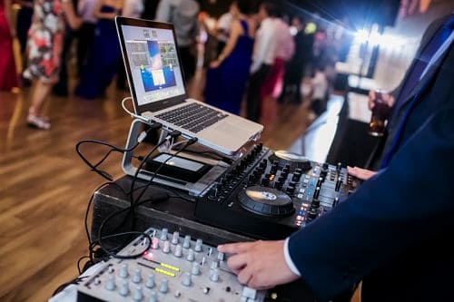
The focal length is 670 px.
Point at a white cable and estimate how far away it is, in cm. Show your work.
Pixel: (133, 113)
Edges: (122, 101), (150, 123)
Size in the image = √((150 - 122)² + (123 - 101)²) = 36 px
True size ≈ 8.6 cm
Distance from the camera = focal length × true size / size in the image = 670 × 8.6 / 36 = 160.1 cm
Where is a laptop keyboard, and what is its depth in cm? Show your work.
Pixel: (192, 117)
Edges: (156, 116), (227, 115)
Size in the image = √((227 - 156)² + (116 - 115)²) = 71 px
True size ≈ 18.3 cm
Distance from the camera = focal length × true size / size in the image = 670 × 18.3 / 71 = 172.7 cm
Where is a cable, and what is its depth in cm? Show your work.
Pixel: (111, 151)
Edges: (83, 161), (161, 126)
Size in the image = √((161 - 83)² + (161 - 126)²) = 85 px
True size ≈ 19.4 cm
Distance from the camera = focal length × true size / size in the image = 670 × 19.4 / 85 = 152.9 cm
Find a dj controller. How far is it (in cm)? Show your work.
Pixel: (273, 193)
Edges: (195, 208), (353, 180)
Size in the image = √((353 - 195)² + (208 - 180)²) = 160 px
True size ≈ 36.0 cm
Distance from the camera = focal length × true size / size in the image = 670 × 36.0 / 160 = 150.8 cm
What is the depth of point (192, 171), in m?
1.626
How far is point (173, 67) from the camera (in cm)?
187.7
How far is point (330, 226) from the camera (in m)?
1.233
